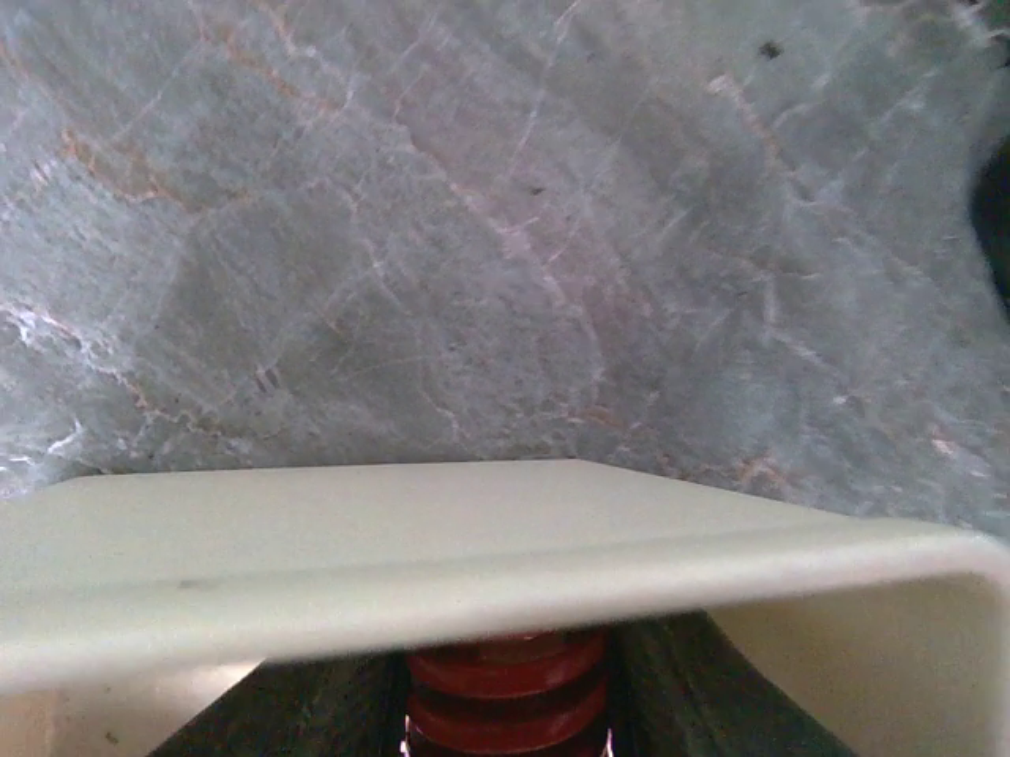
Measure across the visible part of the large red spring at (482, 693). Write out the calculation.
Actual size ≈ 2.5 cm
Edge pixels: (411, 693), (605, 693)
Size in the image = 605 - 411 = 194 px
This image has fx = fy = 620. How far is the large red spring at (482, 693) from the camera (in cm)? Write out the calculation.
Distance = focal length · actual size / size in the image = 620 · 2.5 / 194 = 8.0 cm
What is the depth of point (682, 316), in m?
0.13
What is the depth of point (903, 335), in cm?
14.5
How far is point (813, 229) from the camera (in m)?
0.14
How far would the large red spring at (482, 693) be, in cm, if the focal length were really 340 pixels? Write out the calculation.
Distance = focal length · actual size / size in the image = 340 · 2.5 / 194 = 4.4 cm
